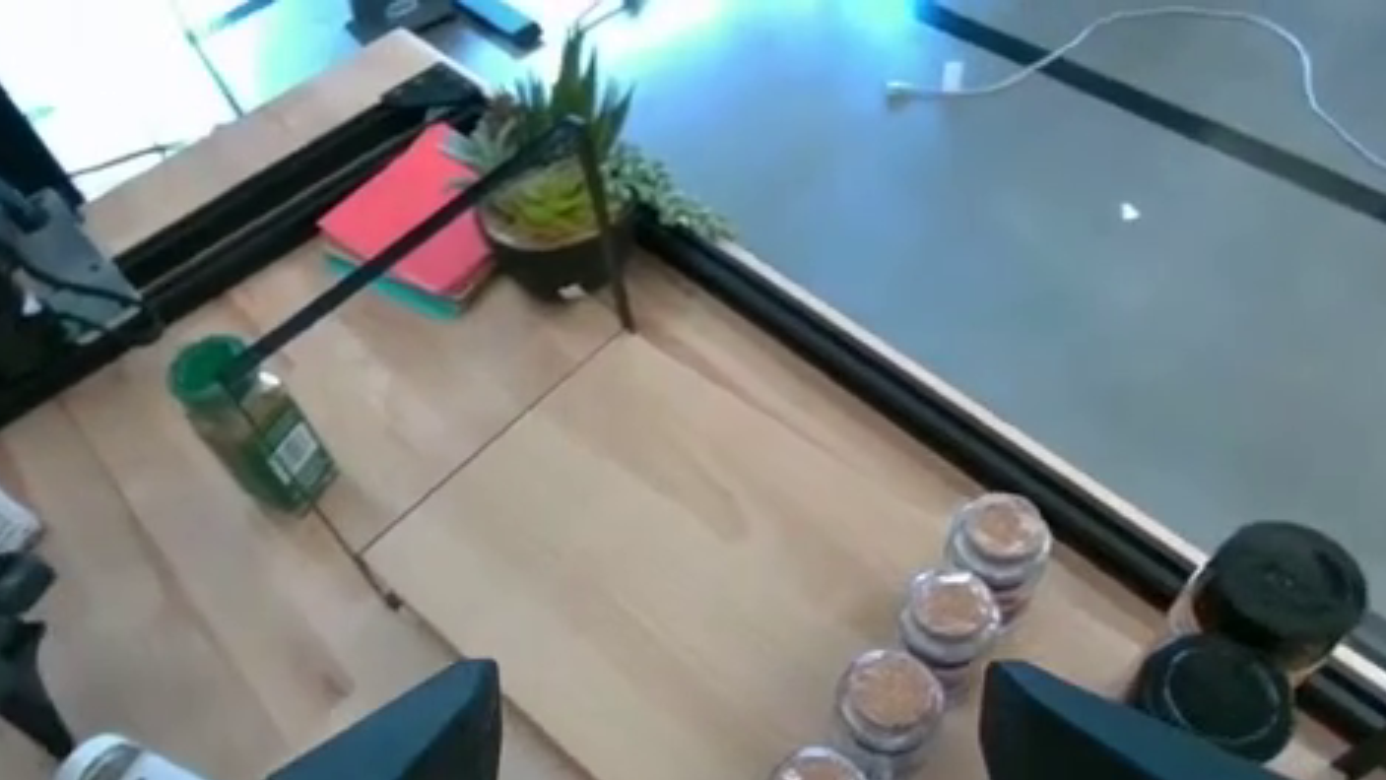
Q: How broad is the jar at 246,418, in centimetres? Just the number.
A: 5.1
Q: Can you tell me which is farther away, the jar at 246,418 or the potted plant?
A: potted plant
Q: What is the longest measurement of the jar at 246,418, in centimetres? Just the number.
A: 10.8
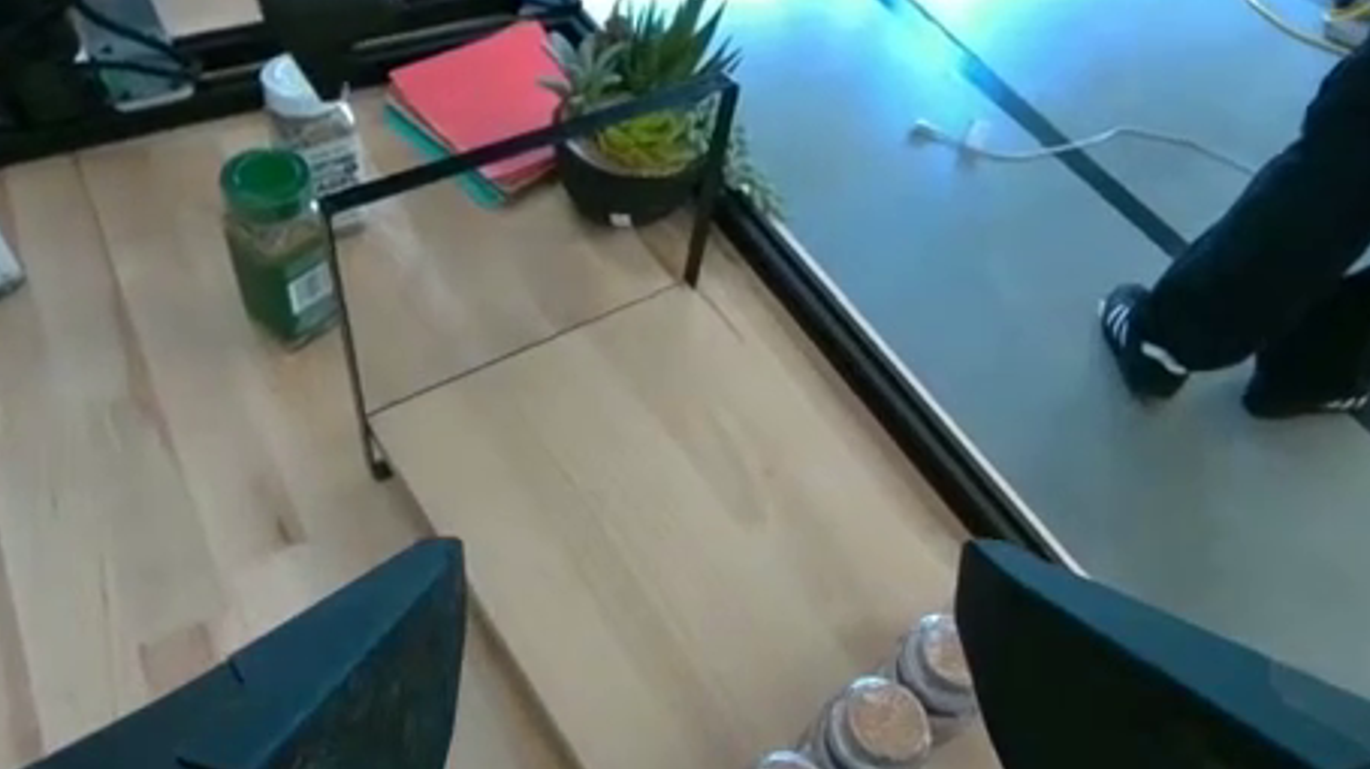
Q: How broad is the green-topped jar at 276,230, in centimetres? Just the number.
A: 5.2
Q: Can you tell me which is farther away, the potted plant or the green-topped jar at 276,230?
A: potted plant
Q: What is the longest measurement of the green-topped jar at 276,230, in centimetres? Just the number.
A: 10.7
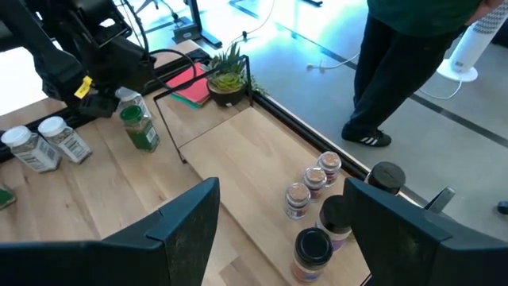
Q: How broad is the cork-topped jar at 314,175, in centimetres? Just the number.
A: 3.2
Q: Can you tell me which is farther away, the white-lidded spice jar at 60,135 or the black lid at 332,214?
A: white-lidded spice jar
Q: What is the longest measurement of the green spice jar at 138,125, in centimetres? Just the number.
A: 11.1
